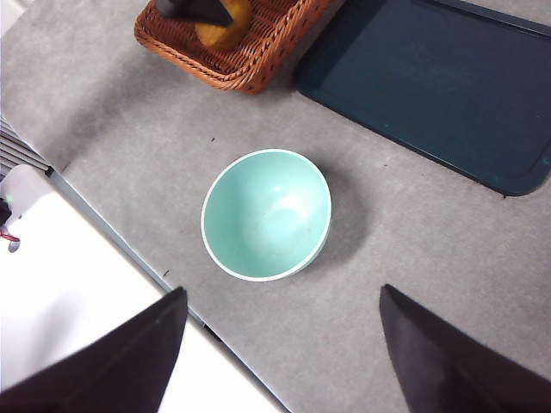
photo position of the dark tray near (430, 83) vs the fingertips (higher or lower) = Higher
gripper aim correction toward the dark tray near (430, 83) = Right: 14.4 centimetres, up: 4.6 centimetres
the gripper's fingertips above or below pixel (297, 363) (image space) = Above
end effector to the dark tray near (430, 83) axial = 29.3 centimetres
